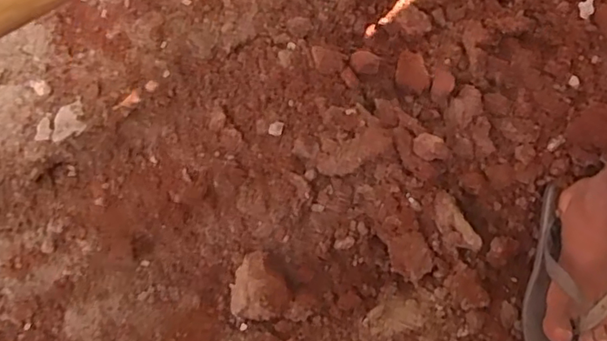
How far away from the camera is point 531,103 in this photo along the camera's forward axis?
0.72 metres

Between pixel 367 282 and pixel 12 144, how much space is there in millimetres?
499

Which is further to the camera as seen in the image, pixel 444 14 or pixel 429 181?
pixel 444 14

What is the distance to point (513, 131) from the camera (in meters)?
0.72

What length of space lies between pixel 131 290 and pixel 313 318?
0.774 ft

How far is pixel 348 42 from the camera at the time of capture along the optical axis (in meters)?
0.79

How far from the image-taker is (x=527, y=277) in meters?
0.71

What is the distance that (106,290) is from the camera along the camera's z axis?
716 mm

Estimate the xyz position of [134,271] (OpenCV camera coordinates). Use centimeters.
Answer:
(-21.9, 13.1, 72.7)

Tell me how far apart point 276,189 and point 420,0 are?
1.102 feet

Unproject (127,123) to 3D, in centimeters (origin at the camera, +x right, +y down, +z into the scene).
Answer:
(-23.4, -6.2, 75.0)

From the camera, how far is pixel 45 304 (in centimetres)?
70.3

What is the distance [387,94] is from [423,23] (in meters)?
0.11

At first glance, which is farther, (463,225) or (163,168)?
(163,168)

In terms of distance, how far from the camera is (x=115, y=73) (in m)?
0.77

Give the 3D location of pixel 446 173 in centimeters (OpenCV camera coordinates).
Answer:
(18.8, 0.4, 73.0)

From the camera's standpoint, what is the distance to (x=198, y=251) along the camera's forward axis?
0.74m

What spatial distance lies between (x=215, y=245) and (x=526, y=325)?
402 mm

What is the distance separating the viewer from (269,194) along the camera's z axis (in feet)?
2.33

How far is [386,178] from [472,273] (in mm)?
159
